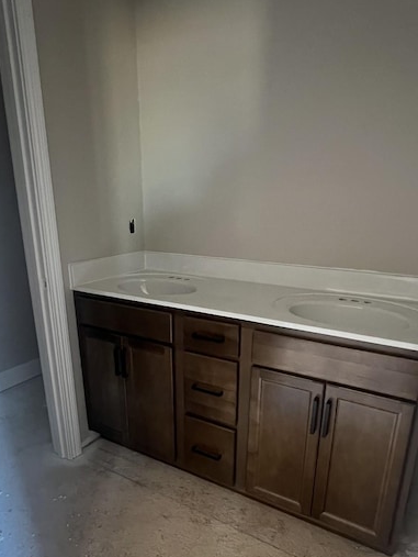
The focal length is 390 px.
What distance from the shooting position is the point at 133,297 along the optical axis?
1.74 meters

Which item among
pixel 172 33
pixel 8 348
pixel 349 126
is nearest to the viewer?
pixel 349 126

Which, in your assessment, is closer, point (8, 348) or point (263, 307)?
point (263, 307)

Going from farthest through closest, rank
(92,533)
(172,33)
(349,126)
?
(172,33) > (349,126) > (92,533)

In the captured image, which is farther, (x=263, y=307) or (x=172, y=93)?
(x=172, y=93)

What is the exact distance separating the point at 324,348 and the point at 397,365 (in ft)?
0.78

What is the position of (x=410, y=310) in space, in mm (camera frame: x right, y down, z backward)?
(813, 137, -1559)

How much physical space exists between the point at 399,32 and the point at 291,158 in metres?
0.59

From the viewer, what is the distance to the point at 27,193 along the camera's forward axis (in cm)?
172

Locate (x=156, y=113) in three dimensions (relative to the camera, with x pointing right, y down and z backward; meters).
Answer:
(-0.29, -0.88, -2.22)

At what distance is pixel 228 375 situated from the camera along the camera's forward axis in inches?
61.8

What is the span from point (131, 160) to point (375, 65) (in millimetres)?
1256

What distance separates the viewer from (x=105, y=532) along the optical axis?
1464 mm

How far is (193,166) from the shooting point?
214 centimetres

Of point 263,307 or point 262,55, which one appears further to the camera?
point 262,55

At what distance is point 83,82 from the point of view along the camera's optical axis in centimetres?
192

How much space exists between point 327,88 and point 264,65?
32 centimetres

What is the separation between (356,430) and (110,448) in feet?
4.30

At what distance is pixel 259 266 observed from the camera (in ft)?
6.59

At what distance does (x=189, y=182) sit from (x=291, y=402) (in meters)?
1.29

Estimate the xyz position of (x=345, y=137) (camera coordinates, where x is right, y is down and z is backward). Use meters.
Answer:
(0.59, -0.59, -1.76)

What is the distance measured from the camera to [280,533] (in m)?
1.46

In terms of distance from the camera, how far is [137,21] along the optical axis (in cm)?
219
